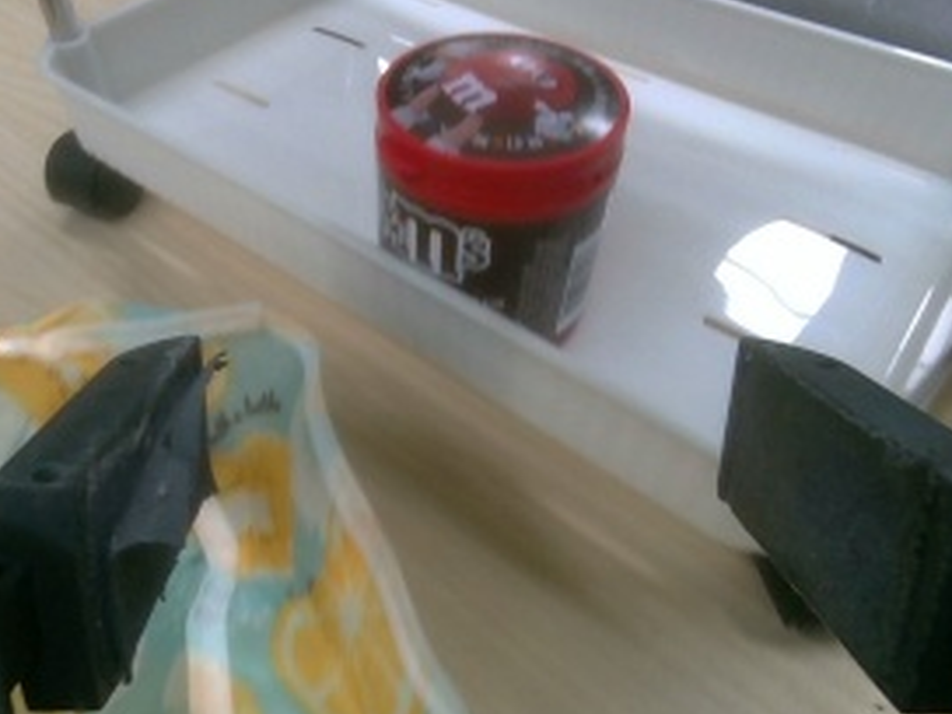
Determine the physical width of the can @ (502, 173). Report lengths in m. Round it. 0.06 m.
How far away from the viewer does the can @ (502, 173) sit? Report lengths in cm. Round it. 18 cm.
